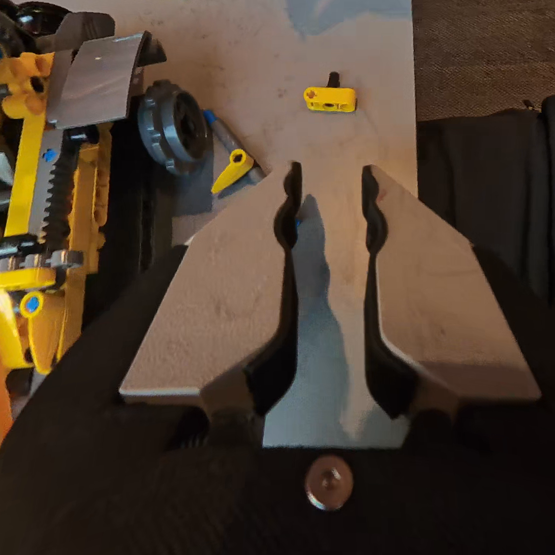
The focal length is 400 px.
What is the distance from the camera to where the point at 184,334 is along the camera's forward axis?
0.08 metres

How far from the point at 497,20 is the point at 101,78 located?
104.1 centimetres

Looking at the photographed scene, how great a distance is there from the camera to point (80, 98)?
5.13 inches

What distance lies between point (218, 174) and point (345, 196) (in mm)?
60

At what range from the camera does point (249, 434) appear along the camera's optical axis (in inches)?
2.57

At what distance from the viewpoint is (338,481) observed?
5.7cm

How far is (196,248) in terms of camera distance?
97 millimetres

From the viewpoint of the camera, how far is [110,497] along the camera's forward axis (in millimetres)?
58

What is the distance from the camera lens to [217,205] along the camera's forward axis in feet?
0.60

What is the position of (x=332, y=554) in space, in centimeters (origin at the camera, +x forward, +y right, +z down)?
(5.0, 0.7, 3.0)

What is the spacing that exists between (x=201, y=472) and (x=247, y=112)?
163 millimetres

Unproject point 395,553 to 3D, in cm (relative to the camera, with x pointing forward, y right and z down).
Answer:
(4.9, 1.4, 3.0)

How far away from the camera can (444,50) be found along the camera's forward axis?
2.700 ft

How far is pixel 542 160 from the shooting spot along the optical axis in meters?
0.24

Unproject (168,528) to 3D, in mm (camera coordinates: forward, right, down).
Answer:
(54, -12, 28)

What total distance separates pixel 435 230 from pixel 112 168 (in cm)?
13.1
